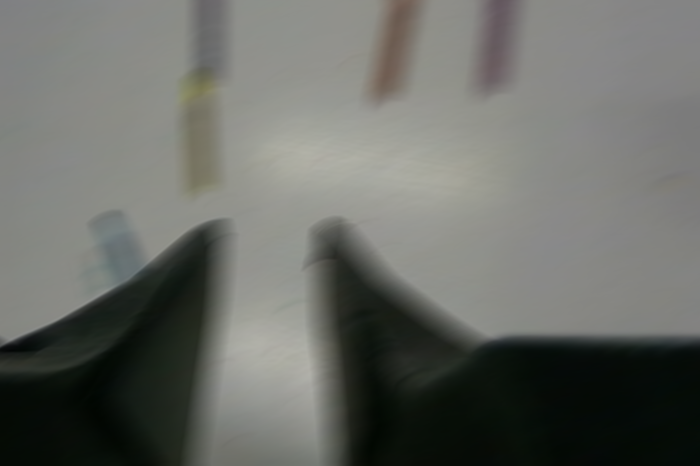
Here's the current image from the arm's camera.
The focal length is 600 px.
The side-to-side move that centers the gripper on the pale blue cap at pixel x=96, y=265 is 16.9 centimetres to the left.
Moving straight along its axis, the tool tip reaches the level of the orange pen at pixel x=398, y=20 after 26.3 centimetres.
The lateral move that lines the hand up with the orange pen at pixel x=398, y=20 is 7.9 centimetres to the right.
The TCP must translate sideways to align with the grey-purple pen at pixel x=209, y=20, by 6.5 centimetres to the left.
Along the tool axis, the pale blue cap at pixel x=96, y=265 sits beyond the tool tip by 18.9 centimetres.
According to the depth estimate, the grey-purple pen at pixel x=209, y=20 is 50.5 centimetres from the camera.
